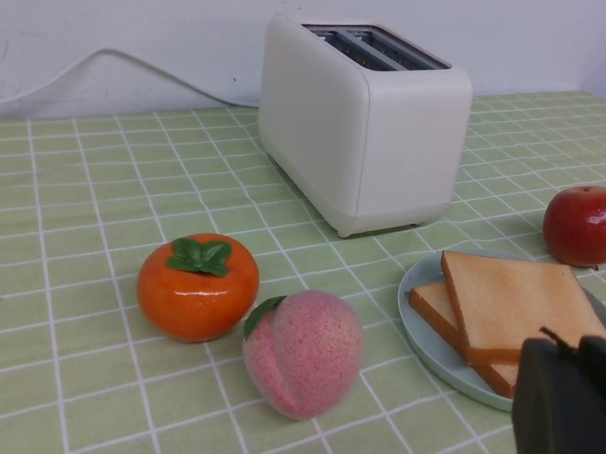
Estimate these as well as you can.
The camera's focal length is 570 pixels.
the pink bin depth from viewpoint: No pink bin visible
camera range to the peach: 33.7 cm
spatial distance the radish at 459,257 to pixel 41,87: Radish not found
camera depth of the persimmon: 38.2 cm
